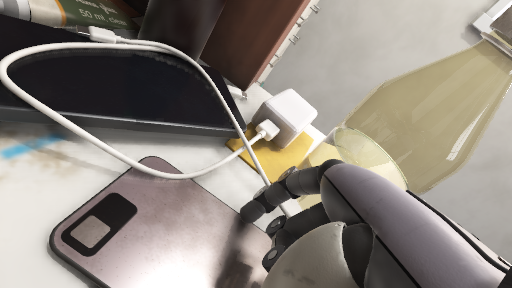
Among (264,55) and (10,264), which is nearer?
(10,264)

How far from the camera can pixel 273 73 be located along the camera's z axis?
1.80 m

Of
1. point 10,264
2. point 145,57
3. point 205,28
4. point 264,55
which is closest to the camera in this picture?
point 10,264

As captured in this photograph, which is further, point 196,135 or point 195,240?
point 196,135

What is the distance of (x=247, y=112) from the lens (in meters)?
0.27

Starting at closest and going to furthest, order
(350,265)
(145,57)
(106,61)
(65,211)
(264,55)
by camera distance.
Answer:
(350,265), (65,211), (106,61), (145,57), (264,55)

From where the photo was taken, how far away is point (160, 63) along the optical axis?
8.44 inches

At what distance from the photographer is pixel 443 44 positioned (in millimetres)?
1448

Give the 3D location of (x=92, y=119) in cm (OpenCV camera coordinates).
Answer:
(-8.6, -1.3, 15.1)

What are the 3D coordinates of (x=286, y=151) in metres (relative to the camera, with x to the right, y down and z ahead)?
(0.027, 0.007, 0.255)

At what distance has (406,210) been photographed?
75 millimetres

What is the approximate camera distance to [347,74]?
1662mm

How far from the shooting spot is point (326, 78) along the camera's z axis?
1.71 metres

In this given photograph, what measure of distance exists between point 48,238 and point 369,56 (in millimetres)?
1704

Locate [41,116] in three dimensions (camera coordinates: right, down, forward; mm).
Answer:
(-103, -13, 138)

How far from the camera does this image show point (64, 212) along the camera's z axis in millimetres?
130

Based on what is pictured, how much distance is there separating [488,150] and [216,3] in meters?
1.95

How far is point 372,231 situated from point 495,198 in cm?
221.2

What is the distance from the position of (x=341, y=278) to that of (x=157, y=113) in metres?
0.14

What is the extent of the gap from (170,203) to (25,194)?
0.06m

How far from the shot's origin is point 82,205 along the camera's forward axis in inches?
5.24

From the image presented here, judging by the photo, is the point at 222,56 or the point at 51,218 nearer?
the point at 51,218

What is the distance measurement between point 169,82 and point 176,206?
0.09 meters
